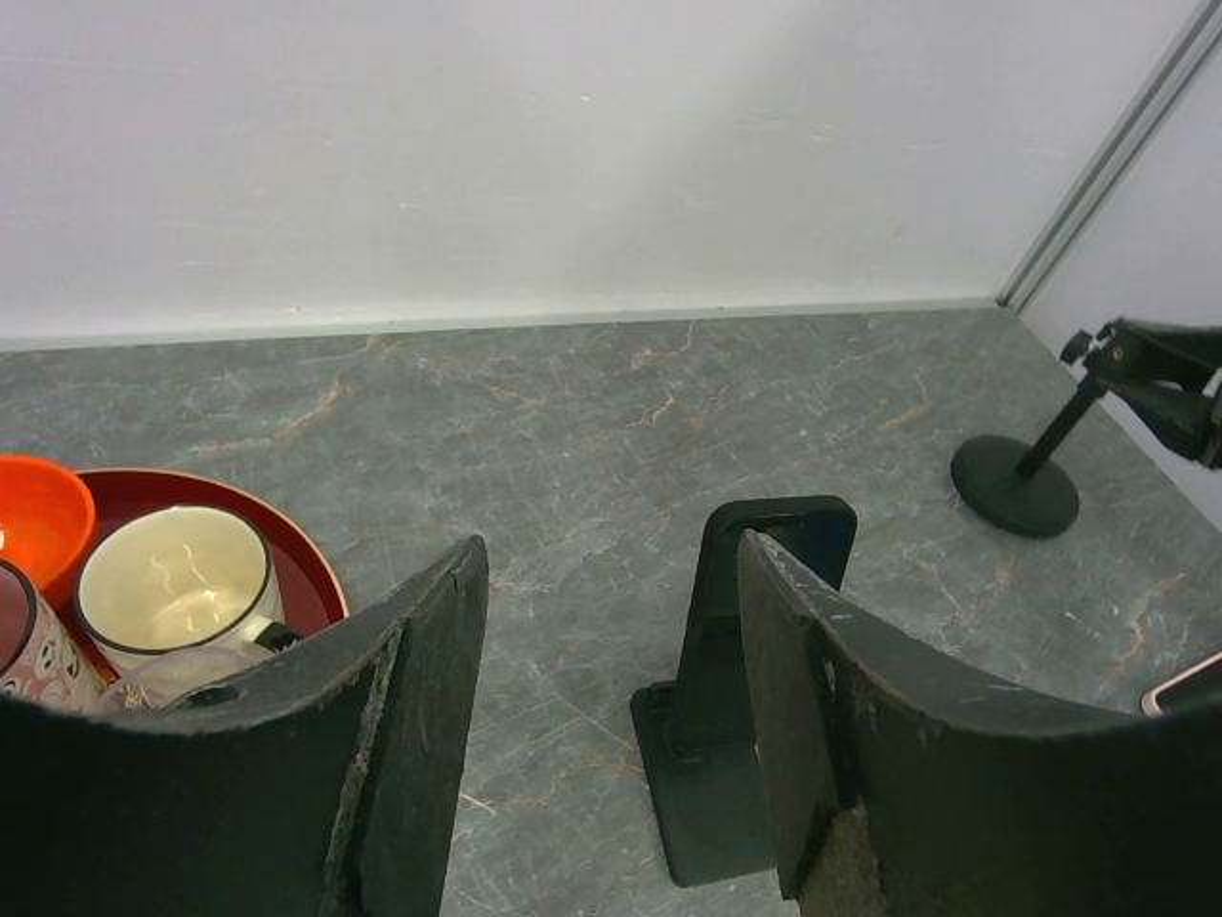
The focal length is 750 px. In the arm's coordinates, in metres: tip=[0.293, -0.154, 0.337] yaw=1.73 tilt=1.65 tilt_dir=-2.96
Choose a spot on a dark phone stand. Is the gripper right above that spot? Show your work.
Dark phone stand: at (694, 725)
Where the gripper would land: below the picture
Error right in the picture ≈ 0.085 m
Error up in the picture ≈ 0.080 m
Picture right, in the arm's axes = (cos(yaw), sin(yaw)) = (cos(1.73), sin(1.73)) = (-0.159, 0.987)
Picture up, in the arm's axes = (-sin(yaw), cos(yaw)) = (-0.987, -0.159)
Move = error right × picture right + error up × picture up = 0.085 × (-0.159, 0.987) + 0.080 × (-0.987, -0.159) = (-0.092, 0.071) m
Target = tip + move = (0.293, -0.154) + (-0.092, 0.071) = (0.201, -0.083) m
Length of the move = √((-0.092)² + 0.071²) = 0.116 m
Lined up (within 0.02 m)? 0.116 ≥ 0.02, so no
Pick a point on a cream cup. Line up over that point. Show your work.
Cream cup: at (180, 577)
Where the gripper would land: below the picture
Error right in the picture ≈ -0.184 m
Error up in the picture ≈ 0.130 m
Picture right, in the arm's axes = (cos(yaw), sin(yaw)) = (cos(1.73), sin(1.73)) = (-0.159, 0.987)
Picture up, in the arm's axes = (-sin(yaw), cos(yaw)) = (-0.987, -0.159)
Move = error right × picture right + error up × picture up = -0.184 × (-0.159, 0.987) + 0.130 × (-0.987, -0.159) = (-0.099, -0.202) m
Target = tip + move = (0.293, -0.154) + (-0.099, -0.202) = (0.194, -0.356) m
Length of the move = √((-0.099)² + (-0.202)²) = 0.225 m
Lined up before moving (within 0.02 m)? 0.225 ≥ 0.02, so no
